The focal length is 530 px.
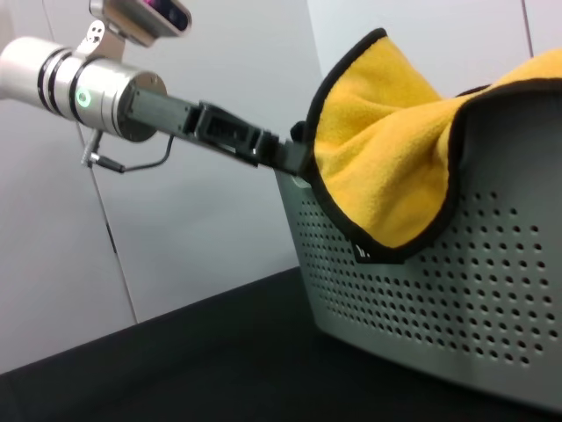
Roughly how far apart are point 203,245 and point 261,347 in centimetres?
25.7

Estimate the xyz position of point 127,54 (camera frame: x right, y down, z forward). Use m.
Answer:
(-0.214, -0.212, 0.722)

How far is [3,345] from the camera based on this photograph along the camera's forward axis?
671 mm

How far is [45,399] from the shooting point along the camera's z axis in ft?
1.785

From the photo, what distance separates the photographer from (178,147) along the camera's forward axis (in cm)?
75.3

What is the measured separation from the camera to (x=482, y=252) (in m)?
0.326

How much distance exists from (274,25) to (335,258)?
491 mm

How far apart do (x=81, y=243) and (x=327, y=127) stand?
456 mm

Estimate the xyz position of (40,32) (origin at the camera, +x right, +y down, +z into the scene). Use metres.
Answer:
(-0.306, -0.223, 0.667)

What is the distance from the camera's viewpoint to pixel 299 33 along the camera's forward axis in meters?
0.846

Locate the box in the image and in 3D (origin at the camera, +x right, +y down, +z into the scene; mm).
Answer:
[457,291], at (112, 52, 351)

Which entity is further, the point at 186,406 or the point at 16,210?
the point at 16,210

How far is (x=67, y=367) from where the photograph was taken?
2.063ft

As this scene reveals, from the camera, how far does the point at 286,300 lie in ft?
2.301

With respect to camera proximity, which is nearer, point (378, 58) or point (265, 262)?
point (378, 58)

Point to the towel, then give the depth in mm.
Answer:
(386, 176), 324 mm

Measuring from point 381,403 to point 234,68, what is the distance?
21.87 inches

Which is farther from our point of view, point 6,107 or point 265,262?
point 265,262

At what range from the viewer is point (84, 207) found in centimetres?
70.0
